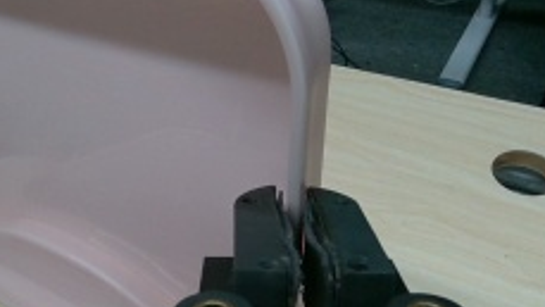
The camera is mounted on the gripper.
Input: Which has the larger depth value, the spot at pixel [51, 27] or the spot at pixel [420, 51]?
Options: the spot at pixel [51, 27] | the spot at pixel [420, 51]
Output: the spot at pixel [420, 51]
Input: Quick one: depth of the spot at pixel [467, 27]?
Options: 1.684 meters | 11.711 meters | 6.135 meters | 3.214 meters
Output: 1.684 meters
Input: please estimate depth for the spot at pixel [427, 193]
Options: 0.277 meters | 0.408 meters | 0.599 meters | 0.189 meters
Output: 0.408 meters
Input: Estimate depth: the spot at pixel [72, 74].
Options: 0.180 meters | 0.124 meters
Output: 0.180 meters
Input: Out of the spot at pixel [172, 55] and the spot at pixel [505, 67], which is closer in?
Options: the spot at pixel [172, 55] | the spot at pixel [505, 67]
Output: the spot at pixel [172, 55]
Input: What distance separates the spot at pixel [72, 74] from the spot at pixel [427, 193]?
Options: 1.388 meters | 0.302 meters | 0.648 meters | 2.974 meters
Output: 0.302 meters
